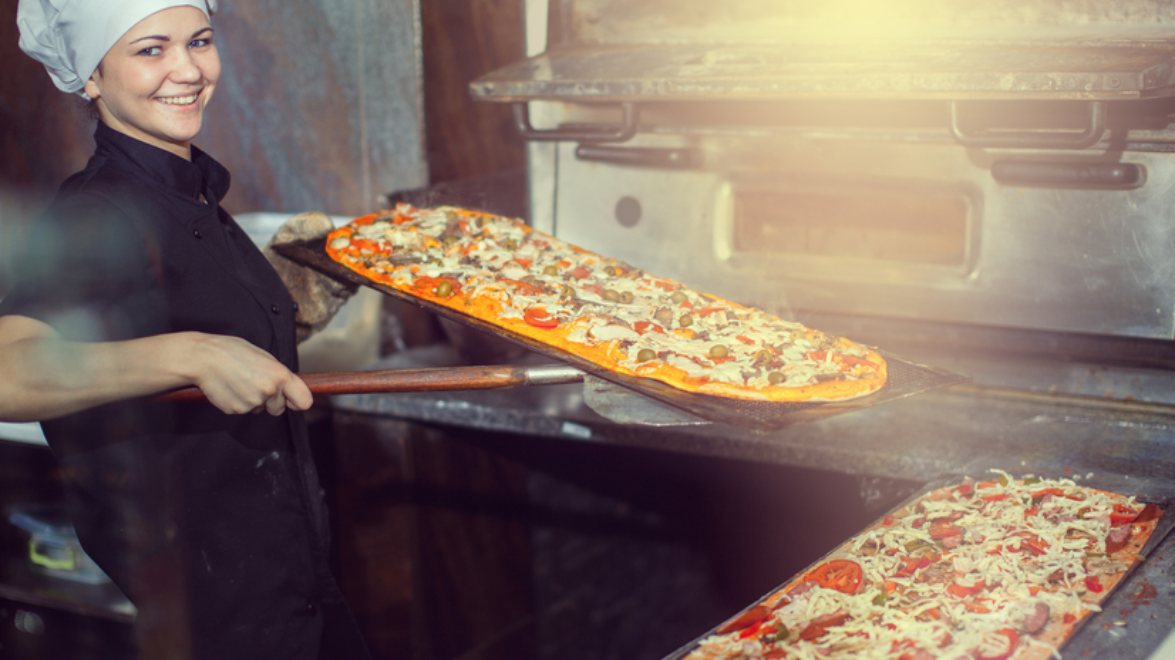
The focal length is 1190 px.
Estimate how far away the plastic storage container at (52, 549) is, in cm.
272.7
